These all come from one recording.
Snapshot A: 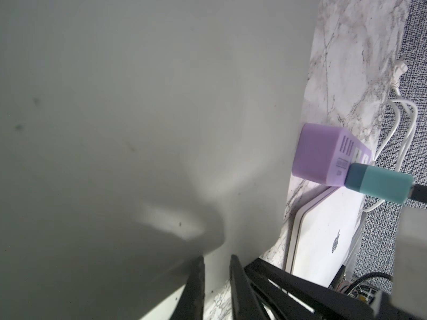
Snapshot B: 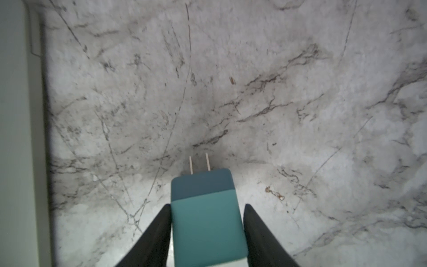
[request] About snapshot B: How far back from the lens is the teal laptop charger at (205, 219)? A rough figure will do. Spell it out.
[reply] eight centimetres
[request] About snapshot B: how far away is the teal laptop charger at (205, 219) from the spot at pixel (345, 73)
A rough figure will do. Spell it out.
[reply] fifteen centimetres
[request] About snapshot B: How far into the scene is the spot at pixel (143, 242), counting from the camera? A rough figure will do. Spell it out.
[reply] six centimetres
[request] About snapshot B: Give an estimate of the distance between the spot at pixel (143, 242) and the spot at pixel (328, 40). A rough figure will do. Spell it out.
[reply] eighteen centimetres
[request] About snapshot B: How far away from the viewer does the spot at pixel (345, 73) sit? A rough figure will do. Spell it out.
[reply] thirteen centimetres
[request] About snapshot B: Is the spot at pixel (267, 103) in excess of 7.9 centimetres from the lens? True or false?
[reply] true
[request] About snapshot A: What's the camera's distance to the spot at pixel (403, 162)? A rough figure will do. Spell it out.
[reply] forty-seven centimetres
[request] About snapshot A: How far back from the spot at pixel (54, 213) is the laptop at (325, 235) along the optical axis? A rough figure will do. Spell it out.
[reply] twenty centimetres
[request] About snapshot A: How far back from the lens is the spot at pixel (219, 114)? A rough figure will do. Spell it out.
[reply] eight centimetres
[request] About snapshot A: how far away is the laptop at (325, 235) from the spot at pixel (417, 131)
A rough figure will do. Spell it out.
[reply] forty-one centimetres
